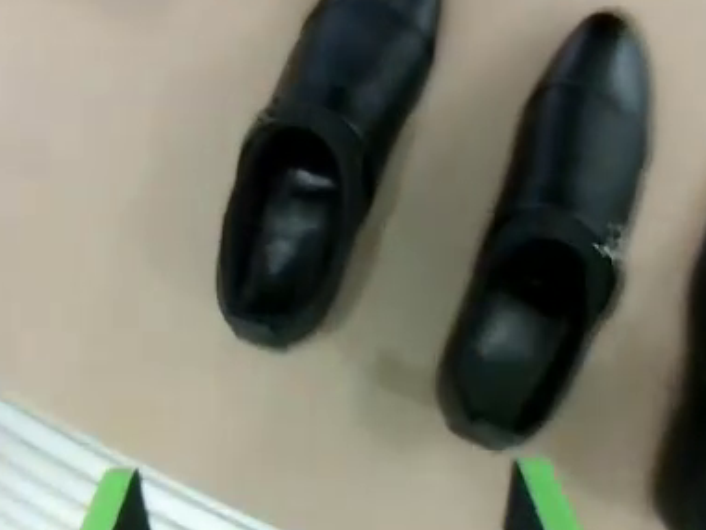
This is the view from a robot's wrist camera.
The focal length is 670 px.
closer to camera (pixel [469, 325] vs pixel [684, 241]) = pixel [469, 325]
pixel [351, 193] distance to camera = 33.6 cm
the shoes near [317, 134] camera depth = 33.0 cm
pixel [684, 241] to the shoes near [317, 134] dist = 24.9 cm
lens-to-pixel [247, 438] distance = 43.0 cm
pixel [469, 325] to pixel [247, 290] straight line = 12.0 cm
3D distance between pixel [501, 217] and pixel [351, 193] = 8.1 cm
